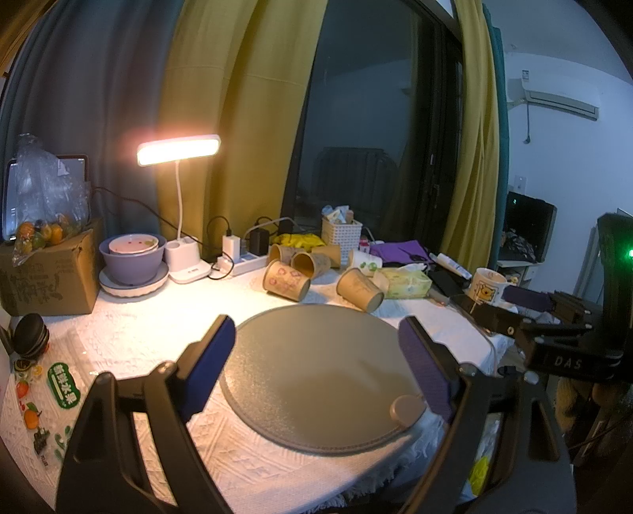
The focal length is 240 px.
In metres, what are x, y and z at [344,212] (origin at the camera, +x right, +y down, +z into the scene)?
(0.089, -0.133, 0.729)

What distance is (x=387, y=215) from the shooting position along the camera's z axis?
118.0 cm

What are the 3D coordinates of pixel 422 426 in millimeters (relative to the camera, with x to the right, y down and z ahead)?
(135, 215, 226)

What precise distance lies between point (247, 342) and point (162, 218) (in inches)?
14.53

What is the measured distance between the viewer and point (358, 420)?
0.236m

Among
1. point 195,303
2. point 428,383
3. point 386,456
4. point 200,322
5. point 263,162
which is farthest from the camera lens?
point 263,162

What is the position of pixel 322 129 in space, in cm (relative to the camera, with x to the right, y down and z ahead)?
(2.2, -42.9, 74.4)

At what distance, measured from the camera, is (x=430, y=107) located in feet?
3.364

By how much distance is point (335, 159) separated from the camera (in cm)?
83.4

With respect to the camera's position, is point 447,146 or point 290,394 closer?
point 290,394

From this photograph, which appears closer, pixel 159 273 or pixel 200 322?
pixel 200 322

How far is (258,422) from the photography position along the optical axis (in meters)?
0.220

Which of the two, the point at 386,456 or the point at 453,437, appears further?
the point at 386,456

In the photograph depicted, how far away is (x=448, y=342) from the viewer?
391 mm

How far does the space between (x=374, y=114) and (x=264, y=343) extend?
0.969m

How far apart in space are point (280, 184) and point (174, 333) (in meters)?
0.468

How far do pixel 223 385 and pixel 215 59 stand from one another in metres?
0.619

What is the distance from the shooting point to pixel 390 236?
1.250m

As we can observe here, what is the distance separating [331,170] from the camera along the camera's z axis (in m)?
0.840

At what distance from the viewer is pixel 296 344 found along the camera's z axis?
36.5cm

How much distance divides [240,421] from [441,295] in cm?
49.7

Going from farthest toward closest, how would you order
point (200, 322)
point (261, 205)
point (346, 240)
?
point (346, 240), point (261, 205), point (200, 322)

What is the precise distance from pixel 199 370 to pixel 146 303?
42.0cm
